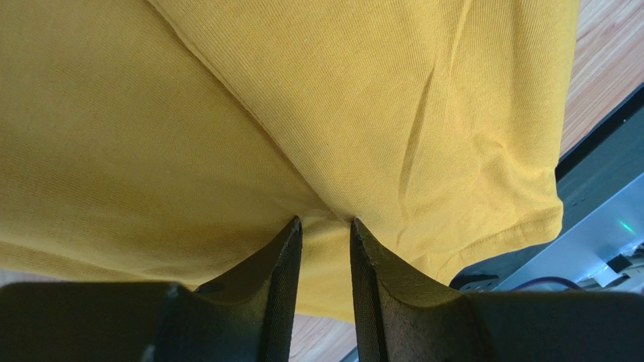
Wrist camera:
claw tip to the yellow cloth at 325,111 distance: 5.9 centimetres
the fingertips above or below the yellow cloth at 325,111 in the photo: below
